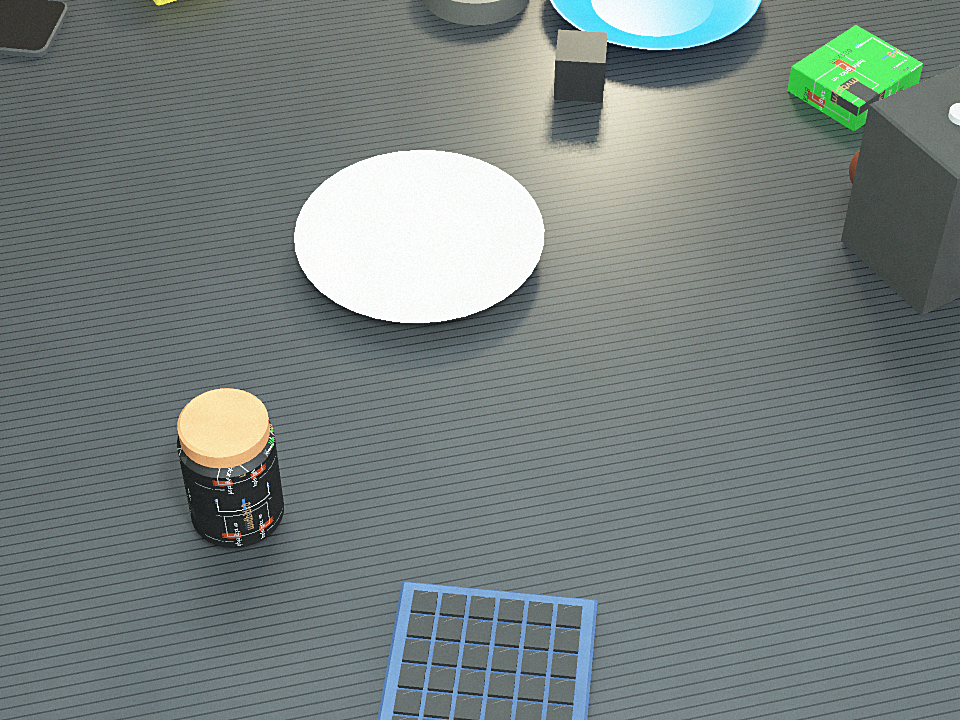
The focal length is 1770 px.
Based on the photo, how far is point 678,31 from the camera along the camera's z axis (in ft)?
5.199

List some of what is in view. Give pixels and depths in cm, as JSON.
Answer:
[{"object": "cube", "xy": [580, 66], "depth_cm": 149.7}, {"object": "box", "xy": [852, 76], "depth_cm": 150.4}]

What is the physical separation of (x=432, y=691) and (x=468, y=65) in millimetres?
648

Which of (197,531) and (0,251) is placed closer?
(197,531)

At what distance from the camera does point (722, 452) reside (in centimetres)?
126.1

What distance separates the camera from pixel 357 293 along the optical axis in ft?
4.434

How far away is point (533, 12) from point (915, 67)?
34.5cm

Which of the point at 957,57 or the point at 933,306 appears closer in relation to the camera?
the point at 933,306

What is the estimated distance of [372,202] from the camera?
142.9 centimetres

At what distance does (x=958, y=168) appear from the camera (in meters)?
1.251

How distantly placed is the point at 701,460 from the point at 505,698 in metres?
0.248

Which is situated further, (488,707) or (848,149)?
(848,149)

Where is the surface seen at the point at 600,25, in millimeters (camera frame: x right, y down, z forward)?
(108, -300, 1583)

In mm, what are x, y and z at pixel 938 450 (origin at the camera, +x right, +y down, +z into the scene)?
(328, 65, 1262)

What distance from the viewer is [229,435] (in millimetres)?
1139

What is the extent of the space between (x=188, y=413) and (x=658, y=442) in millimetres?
339

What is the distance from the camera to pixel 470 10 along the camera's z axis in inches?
62.43

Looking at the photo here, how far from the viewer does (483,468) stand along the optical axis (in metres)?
1.251
